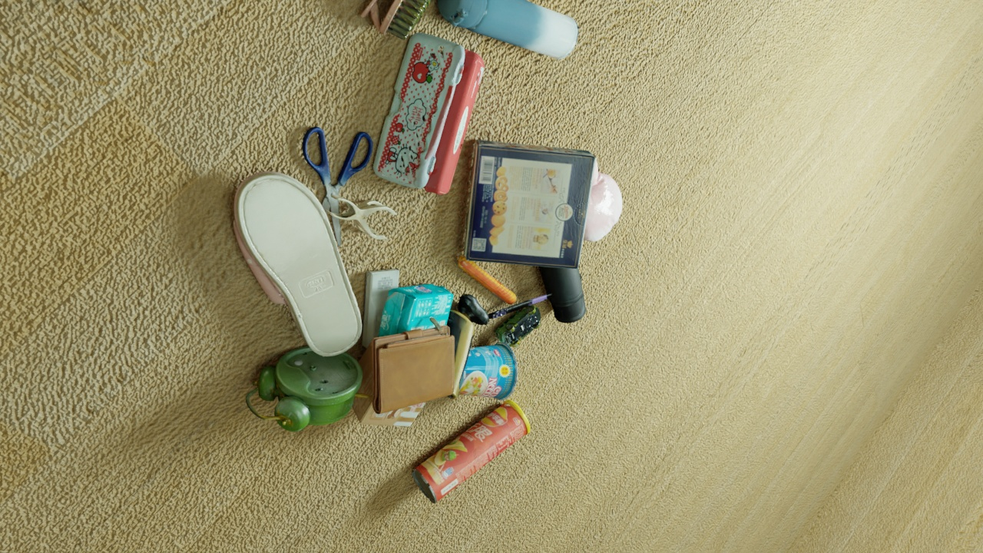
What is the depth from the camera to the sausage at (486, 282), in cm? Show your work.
Opposite edges: (456, 258), (515, 302)
Real span across the view ≈ 12.1 cm
Span in the image = sqrt((515 - 456)^2 + (302 - 258)^2) = 74 px
Focal length ≈ 700 px
Depth = focal length * real span / span in the image = 700 * 12.1 / 74 = 114.5 cm
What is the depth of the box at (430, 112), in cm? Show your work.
Opposite edges: (449, 41), (405, 187)
Real span across the view ≈ 21.2 cm
Span in the image = sqrt((449 - 405)^2 + (187 - 41)^2) = 152 px
Depth = focal length * real span / span in the image = 700 * 21.2 / 152 = 97.6 cm
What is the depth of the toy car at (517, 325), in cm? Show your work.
Opposite edges: (498, 342), (539, 309)
Real span across the view ≈ 9.1 cm
Span in the image = sqrt((539 - 498)^2 + (342 - 309)^2) = 53 px
Depth = focal length * real span / span in the image = 700 * 9.1 / 53 = 120.2 cm
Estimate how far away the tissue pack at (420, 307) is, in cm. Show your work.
Opposite edges: (381, 313), (453, 302)
Real span across the view ≈ 10.8 cm
Span in the image = sqrt((453 - 381)^2 + (313 - 302)^2) = 73 px
Depth = focal length * real span / span in the image = 700 * 10.8 / 73 = 103.6 cm
